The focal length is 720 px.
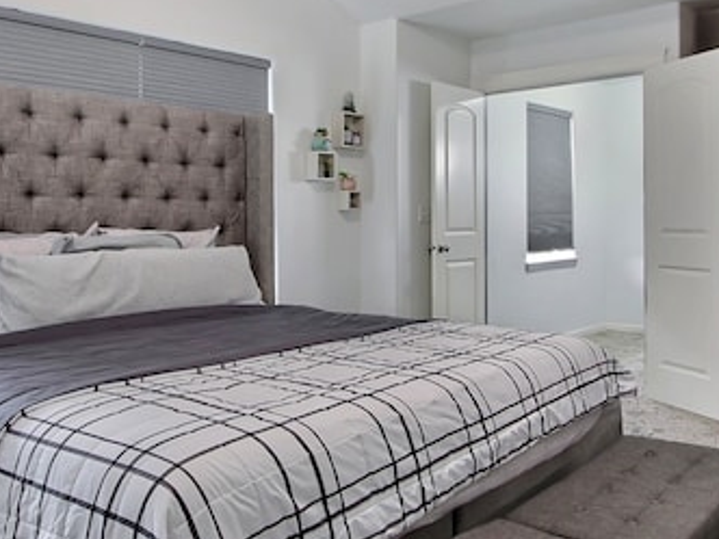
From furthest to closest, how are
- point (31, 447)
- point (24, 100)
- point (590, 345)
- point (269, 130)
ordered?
point (269, 130) → point (24, 100) → point (590, 345) → point (31, 447)

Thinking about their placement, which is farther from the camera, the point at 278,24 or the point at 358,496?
the point at 278,24

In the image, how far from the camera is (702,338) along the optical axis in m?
3.93

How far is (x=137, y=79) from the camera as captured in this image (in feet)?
11.2

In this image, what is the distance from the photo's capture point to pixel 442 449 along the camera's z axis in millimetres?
1618

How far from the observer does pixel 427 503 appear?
5.11ft

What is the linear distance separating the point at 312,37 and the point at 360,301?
1.68m

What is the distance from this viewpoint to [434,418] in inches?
63.8

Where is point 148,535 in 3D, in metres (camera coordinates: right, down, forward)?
(-0.31, 0.38, 1.07)

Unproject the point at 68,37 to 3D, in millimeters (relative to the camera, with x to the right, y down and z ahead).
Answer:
(-1320, -1050, 3130)

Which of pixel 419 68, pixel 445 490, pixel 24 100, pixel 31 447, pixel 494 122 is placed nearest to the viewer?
pixel 31 447

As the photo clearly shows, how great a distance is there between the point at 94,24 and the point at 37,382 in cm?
218

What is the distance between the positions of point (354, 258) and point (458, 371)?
2.77 m

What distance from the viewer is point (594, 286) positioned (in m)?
6.61

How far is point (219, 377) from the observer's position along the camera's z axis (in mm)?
1720

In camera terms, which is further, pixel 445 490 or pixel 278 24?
pixel 278 24

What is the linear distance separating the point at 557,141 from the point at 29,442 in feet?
18.5

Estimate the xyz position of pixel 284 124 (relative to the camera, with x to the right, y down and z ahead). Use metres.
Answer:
(-0.44, -0.85, 4.12)

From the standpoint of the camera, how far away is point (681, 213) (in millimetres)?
4018

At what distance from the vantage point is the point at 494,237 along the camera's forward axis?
563 cm

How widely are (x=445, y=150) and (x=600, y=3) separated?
48.8 inches

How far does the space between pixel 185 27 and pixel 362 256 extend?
1.81 m

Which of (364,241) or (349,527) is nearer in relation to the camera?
(349,527)
